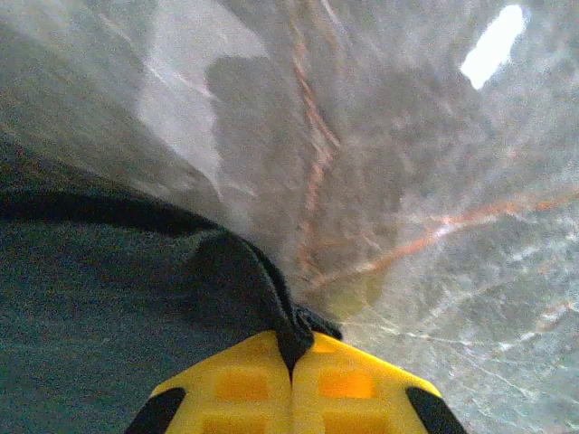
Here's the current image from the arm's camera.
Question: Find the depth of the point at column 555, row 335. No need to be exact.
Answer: 3 inches

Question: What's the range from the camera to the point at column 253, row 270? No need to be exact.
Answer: 3 inches

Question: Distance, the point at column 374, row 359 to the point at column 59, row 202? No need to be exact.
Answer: 3 inches

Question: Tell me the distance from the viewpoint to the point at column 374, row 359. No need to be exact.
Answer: 3 inches

